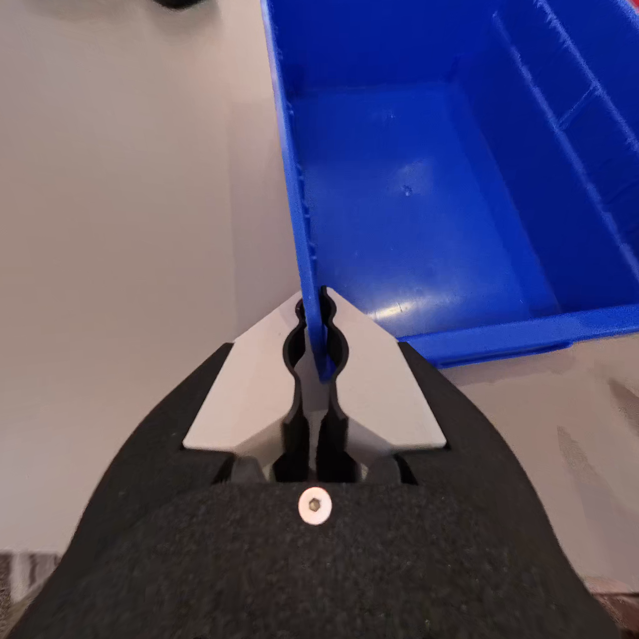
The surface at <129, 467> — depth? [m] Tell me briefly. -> Depth: 0.059 metres.
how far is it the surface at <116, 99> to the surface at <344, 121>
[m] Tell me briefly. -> Somewhere around 0.215 metres.
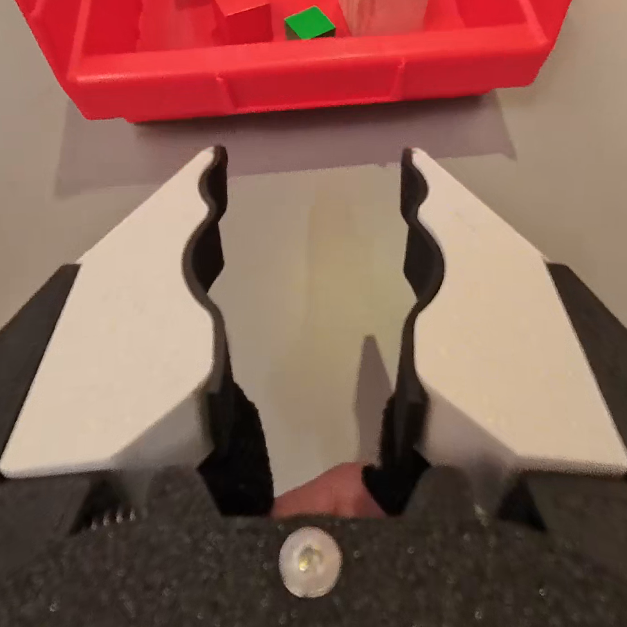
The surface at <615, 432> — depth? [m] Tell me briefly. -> Depth: 0.069 metres.
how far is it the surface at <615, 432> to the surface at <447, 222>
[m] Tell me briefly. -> Somewhere around 0.047 metres.
